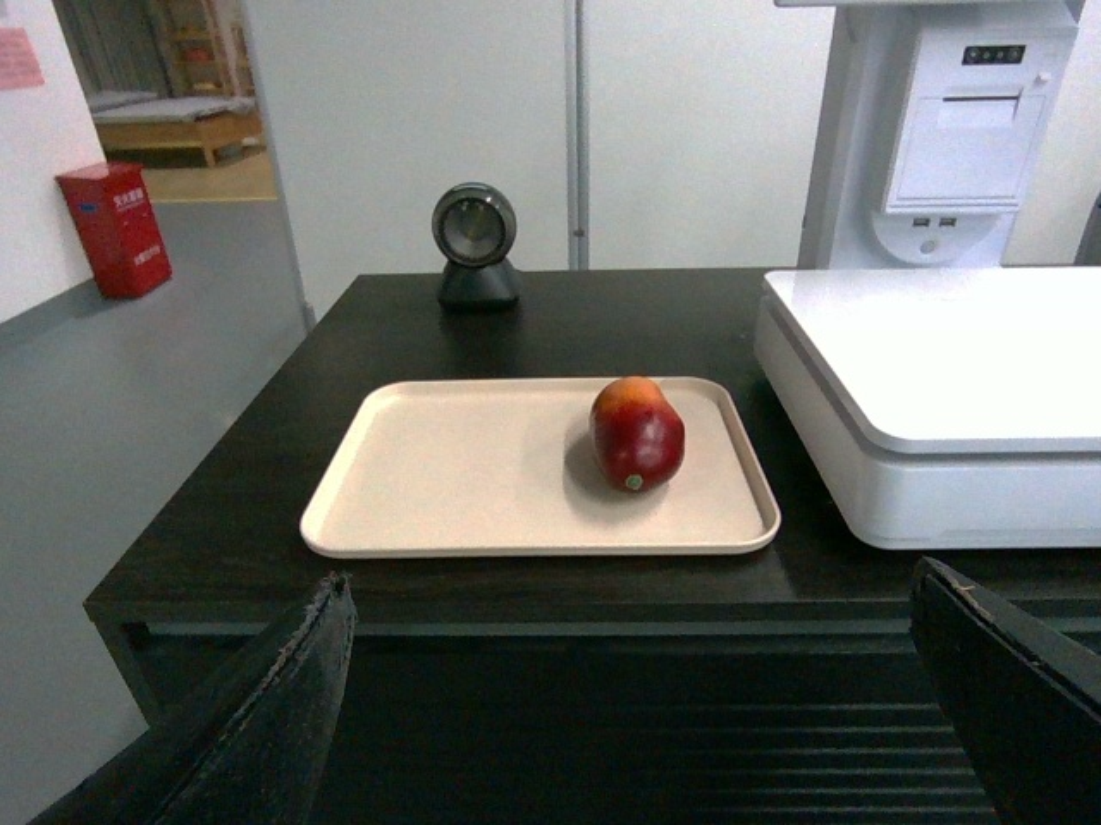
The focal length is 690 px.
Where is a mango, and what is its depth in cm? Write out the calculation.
Pixel: (637, 435)
Edges: (593, 443), (683, 424)
Size in pixels = sqrt((683 - 593)**2 + (443 - 424)**2) = 92 px
Real size ~ 6.1 cm
Depth = focal length * real size / size in pixels = 690 * 6.1 / 92 = 45.8 cm
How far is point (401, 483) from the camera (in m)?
0.489
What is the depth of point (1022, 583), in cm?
38.6
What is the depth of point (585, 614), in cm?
38.8
